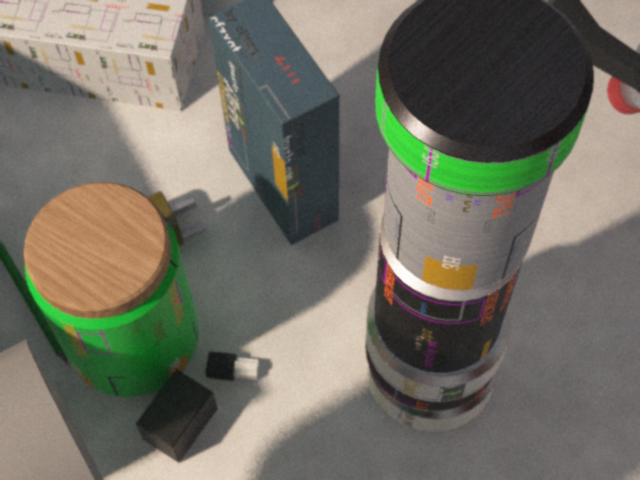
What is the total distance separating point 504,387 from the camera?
781 mm

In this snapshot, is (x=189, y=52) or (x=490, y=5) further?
(x=189, y=52)

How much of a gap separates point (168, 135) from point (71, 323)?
0.778 feet

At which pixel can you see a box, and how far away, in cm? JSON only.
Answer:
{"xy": [278, 116], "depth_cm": 69.1}

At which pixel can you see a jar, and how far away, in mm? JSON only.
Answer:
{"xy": [112, 287], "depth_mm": 662}

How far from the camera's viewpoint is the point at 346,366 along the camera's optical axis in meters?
0.789

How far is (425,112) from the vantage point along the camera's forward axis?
0.453 metres

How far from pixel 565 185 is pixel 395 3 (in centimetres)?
20.2

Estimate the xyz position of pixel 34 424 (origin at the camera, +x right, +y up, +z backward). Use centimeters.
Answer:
(-11.1, -7.2, -46.1)

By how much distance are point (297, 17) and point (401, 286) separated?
1.270 ft

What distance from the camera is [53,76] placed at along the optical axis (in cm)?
87.0

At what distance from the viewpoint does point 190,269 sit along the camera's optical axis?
0.823 meters

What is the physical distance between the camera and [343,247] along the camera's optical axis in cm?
83.0

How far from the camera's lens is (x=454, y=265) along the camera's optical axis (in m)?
0.549

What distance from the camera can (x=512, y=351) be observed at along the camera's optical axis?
0.793 metres

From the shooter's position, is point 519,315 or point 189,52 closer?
point 519,315

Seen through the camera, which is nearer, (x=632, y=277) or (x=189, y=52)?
(x=632, y=277)

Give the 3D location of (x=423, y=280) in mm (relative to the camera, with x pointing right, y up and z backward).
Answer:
(50, -20, -574)

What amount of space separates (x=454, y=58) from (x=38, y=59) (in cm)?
46.9
